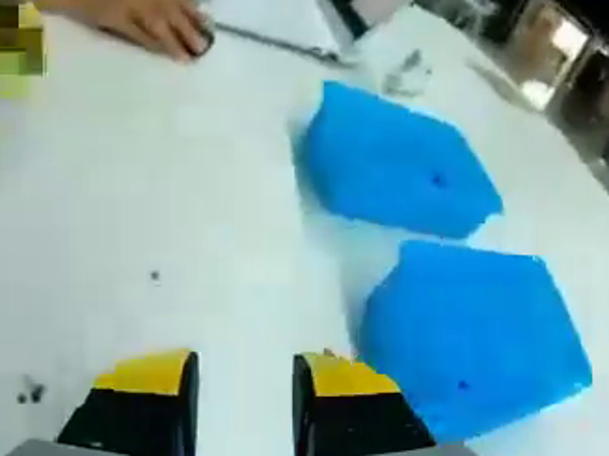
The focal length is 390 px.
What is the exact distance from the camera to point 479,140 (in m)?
0.564

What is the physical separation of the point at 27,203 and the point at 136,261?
0.079 metres

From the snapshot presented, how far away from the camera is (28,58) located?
0.145 m

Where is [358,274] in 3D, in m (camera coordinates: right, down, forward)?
(0.038, 0.033, 0.274)

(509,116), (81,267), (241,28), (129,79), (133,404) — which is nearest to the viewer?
(133,404)

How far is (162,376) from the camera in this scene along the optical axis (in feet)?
0.297

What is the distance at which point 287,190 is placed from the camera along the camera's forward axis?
0.300 metres

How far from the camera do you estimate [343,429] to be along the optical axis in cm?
7.6

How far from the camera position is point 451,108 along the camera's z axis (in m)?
0.599

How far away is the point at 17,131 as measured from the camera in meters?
0.219

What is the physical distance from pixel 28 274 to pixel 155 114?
0.175 metres

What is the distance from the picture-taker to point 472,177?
0.363 meters

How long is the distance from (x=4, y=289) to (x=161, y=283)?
8.8 cm

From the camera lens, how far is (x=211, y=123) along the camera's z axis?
1.032 feet

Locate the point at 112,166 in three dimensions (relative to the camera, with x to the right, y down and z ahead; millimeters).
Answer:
(-130, -40, 242)

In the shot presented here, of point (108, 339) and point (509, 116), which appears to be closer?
point (108, 339)

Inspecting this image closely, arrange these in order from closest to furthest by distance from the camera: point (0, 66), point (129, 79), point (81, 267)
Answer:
point (0, 66)
point (81, 267)
point (129, 79)

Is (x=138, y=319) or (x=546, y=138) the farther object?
(x=546, y=138)

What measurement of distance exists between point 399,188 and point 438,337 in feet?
0.407

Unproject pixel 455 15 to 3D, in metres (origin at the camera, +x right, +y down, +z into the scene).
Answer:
(1.833, -2.328, 3.810)

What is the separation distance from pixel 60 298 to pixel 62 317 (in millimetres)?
11

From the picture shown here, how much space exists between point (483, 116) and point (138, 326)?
0.682 m

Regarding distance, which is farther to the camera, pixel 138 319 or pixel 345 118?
pixel 345 118
